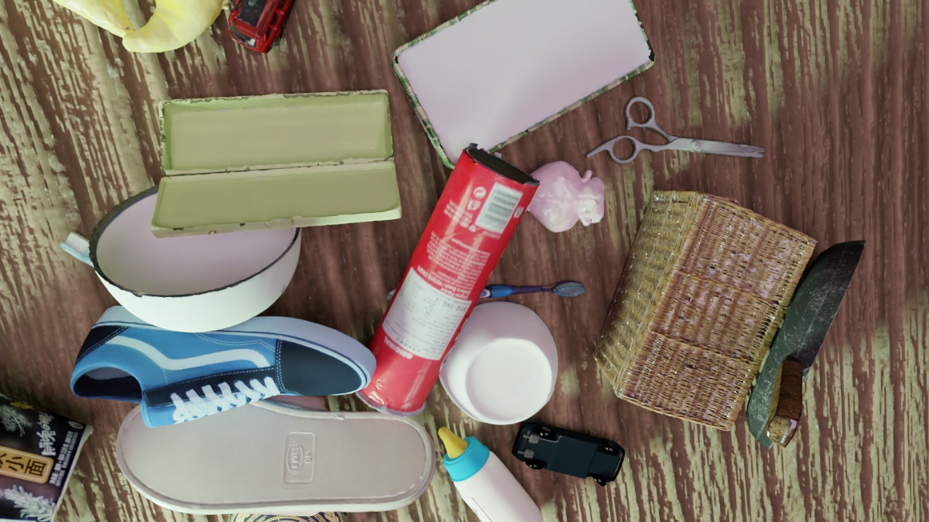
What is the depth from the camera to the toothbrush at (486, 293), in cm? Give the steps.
Edges: (389, 291), (585, 289)
Physical size across the view: about 18.3 cm
Size in pixels = sqrt((585 - 389)^2 + (291 - 289)^2) = 196 px
Focal length: about 730 px
Distance = focal length * physical size / size in pixels = 730 * 18.3 / 196 = 68.2 cm
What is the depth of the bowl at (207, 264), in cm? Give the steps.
Edges: (90, 236), (283, 292)
Physical size across the view: about 15.9 cm
Size in pixels = sqrt((283 - 90)^2 + (292 - 236)^2) = 201 px
Distance = focal length * physical size / size in pixels = 730 * 15.9 / 201 = 57.7 cm
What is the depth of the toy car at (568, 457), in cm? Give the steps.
Edges: (515, 439), (621, 466)
Physical size across the view: about 10.9 cm
Size in pixels = sqrt((621 - 515)^2 + (466 - 439)^2) = 109 px
Distance = focal length * physical size / size in pixels = 730 * 10.9 / 109 = 73.0 cm
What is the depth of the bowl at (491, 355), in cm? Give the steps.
Edges: (498, 301), (498, 424)
Physical size across the view: about 11.4 cm
Size in pixels = 424 - 301 = 123 px
Distance = focal length * physical size / size in pixels = 730 * 11.4 / 123 = 67.7 cm
